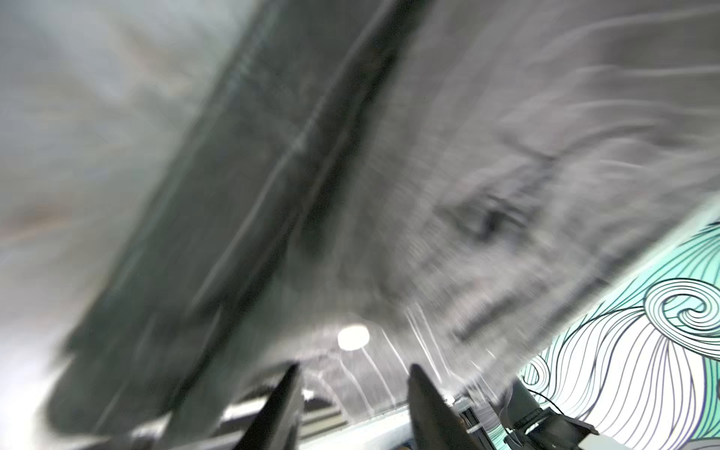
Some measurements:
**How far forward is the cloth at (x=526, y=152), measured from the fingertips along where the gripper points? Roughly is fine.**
About 1 cm, forward only.

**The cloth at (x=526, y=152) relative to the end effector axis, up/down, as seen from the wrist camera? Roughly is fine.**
A correction of 7 cm up.

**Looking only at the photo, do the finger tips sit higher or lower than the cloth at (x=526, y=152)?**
The finger tips are lower in the photo.

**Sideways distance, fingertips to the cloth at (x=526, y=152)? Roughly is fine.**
Something like 5 cm to the right.

